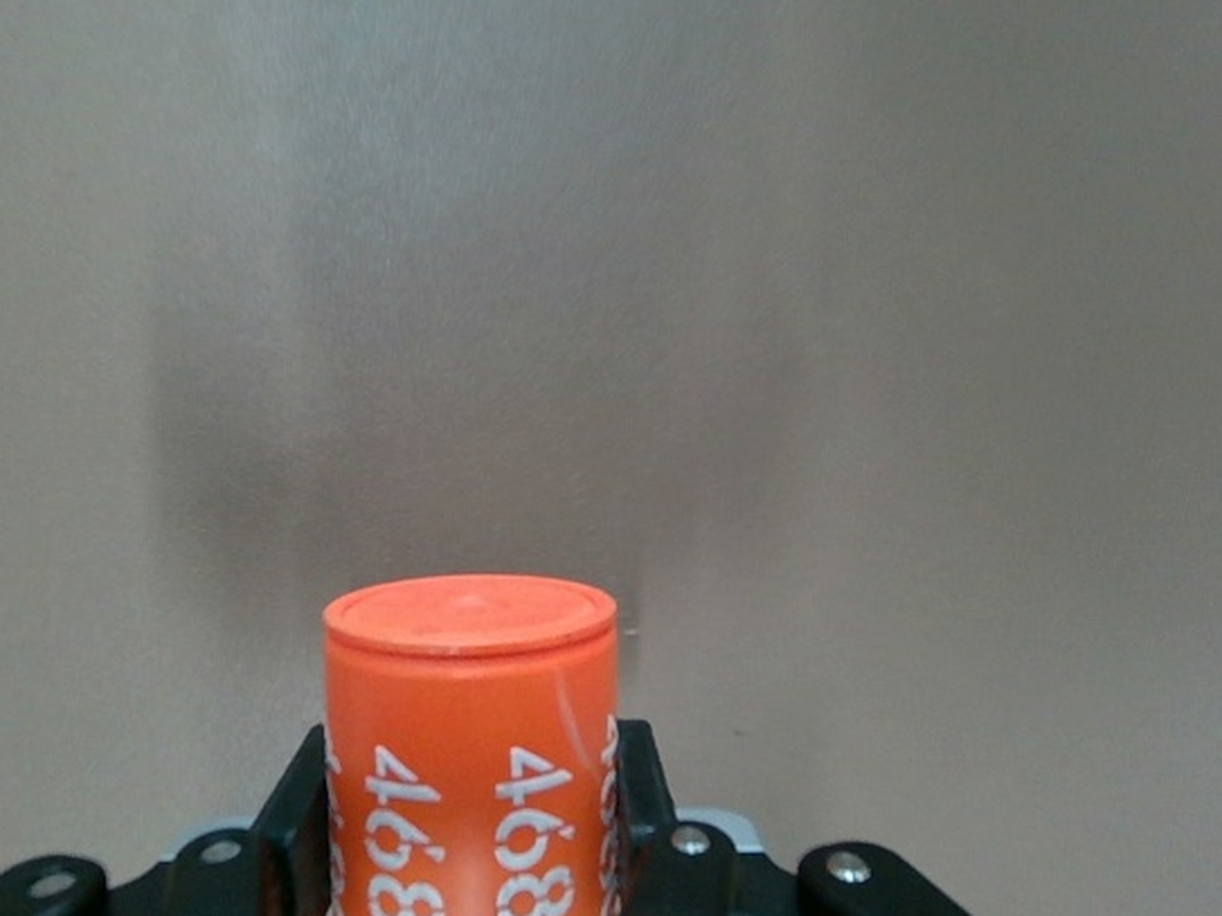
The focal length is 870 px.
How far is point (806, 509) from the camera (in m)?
0.189
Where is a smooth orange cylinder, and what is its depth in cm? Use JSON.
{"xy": [471, 687], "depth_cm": 10.9}
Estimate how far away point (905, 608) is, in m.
0.191
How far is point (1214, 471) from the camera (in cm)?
19.7
